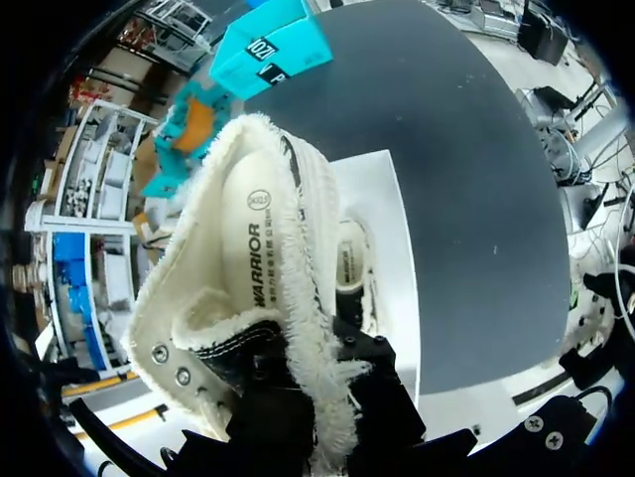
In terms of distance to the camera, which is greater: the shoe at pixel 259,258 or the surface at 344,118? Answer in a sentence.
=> Between the surface at 344,118 and the shoe at pixel 259,258, the one that lies farther from the camera is the surface at 344,118.
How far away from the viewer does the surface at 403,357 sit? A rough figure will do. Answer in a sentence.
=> Measured from the camera, the surface at 403,357 is 13 inches away.
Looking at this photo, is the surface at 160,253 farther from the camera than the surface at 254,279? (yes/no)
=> Yes.
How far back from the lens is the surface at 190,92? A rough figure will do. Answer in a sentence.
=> From where the picture was taken, the surface at 190,92 is about 44 inches away.
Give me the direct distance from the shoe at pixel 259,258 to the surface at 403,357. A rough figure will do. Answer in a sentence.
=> Going straight from the shoe at pixel 259,258 to the surface at 403,357 covers 13 inches.
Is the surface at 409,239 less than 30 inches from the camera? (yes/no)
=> Yes.
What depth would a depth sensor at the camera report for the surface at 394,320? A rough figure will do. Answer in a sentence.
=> The distance between the lens and the surface at 394,320 is 13 inches.
